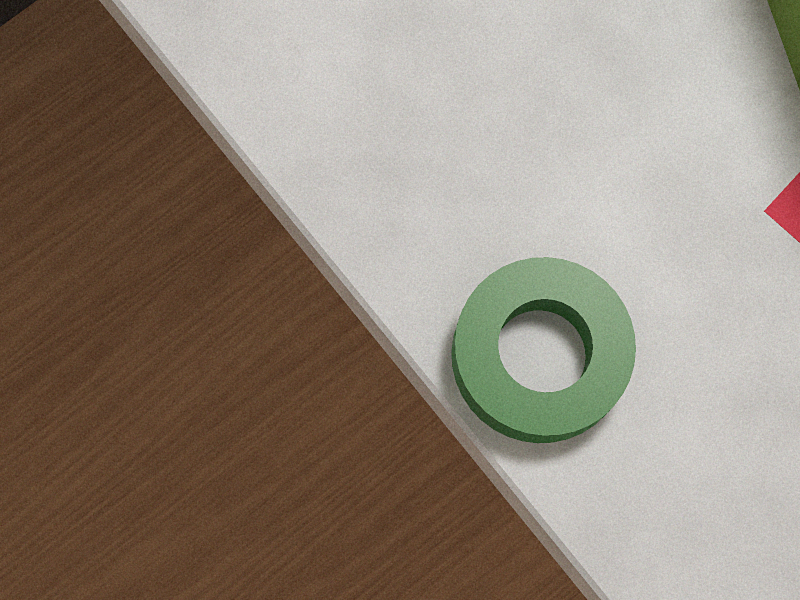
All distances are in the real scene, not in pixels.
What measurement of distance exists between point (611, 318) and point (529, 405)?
0.041 meters

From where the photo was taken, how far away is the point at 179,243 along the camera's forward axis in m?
1.491

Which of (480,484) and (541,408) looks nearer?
(541,408)

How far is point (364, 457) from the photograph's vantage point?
4.796 ft

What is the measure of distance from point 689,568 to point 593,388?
70mm

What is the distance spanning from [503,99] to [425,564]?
31.62 inches

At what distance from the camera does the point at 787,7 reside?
2.240ft

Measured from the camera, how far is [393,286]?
67.4cm

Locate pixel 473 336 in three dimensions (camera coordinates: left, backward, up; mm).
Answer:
(-25, -652, -12)

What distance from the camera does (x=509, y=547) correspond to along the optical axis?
1452mm

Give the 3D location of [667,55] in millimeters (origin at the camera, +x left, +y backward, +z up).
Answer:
(-96, -696, 88)

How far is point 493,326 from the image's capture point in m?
0.653

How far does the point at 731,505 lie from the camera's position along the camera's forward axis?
0.663 meters

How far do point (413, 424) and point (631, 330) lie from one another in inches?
32.32

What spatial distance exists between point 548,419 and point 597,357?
27 millimetres

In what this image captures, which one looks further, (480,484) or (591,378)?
(480,484)

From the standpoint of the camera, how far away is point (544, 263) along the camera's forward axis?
2.161 ft

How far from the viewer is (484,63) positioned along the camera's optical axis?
2.273ft

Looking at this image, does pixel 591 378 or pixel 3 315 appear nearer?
pixel 591 378

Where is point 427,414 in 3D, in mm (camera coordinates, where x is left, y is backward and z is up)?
(-21, -1471, -87)

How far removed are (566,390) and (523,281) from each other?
0.131ft
